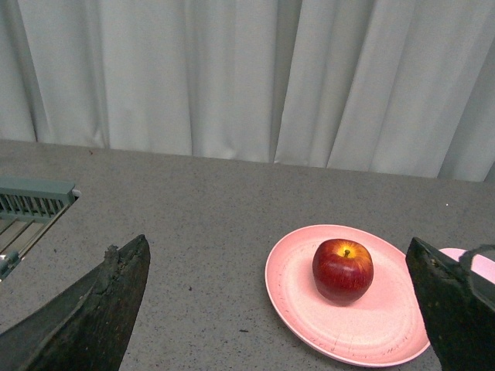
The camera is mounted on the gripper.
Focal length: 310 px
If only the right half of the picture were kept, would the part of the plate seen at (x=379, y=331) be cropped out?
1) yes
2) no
2

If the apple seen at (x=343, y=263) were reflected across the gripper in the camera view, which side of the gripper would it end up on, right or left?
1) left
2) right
1

